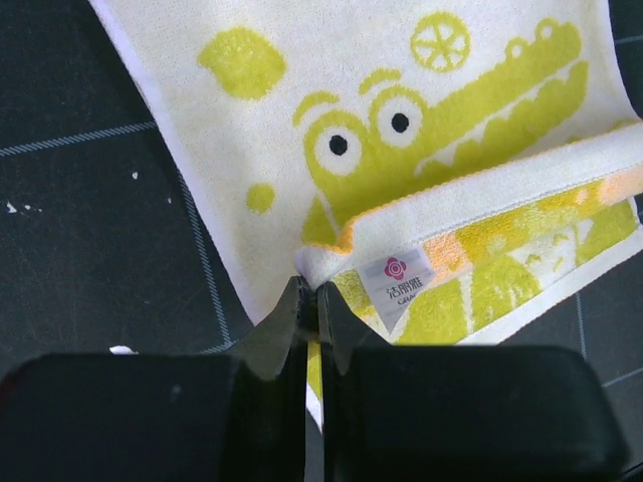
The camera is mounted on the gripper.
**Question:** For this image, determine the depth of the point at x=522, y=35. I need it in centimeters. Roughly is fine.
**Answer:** about 21 centimeters

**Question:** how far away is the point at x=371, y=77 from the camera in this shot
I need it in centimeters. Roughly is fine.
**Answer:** about 19 centimeters

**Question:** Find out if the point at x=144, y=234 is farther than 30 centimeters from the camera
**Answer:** nope

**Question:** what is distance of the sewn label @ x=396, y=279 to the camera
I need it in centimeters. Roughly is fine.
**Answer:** about 16 centimeters

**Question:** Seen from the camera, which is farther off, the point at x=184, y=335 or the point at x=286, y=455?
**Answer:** the point at x=184, y=335

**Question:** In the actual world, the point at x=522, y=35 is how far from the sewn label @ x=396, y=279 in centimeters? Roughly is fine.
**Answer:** about 15 centimeters

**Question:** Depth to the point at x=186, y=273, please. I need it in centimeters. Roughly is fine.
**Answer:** about 18 centimeters

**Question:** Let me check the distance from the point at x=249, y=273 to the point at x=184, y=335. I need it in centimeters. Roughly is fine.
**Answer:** about 4 centimeters

